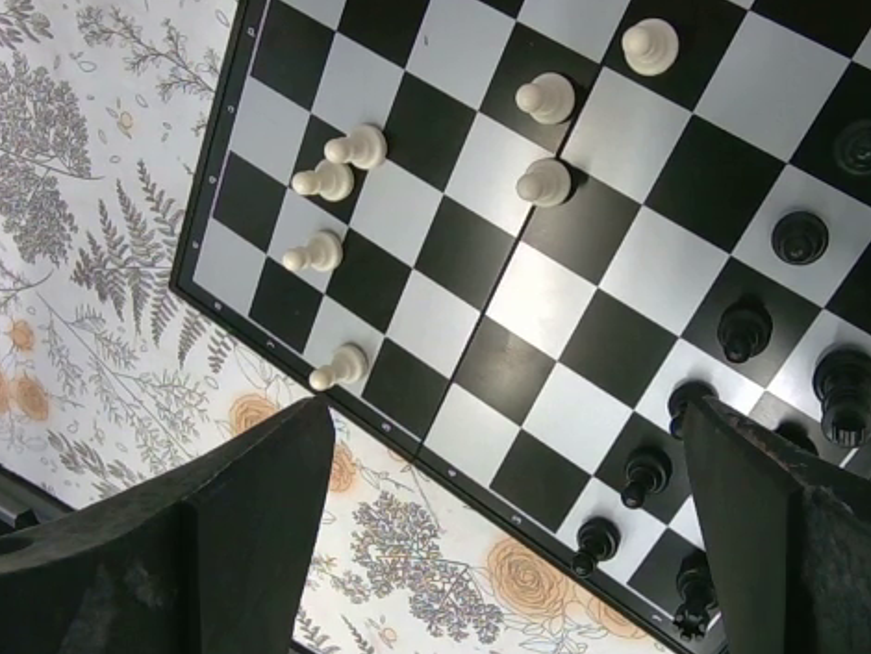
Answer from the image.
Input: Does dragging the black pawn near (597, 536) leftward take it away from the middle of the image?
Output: no
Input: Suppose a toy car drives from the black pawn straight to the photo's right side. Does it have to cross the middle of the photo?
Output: no
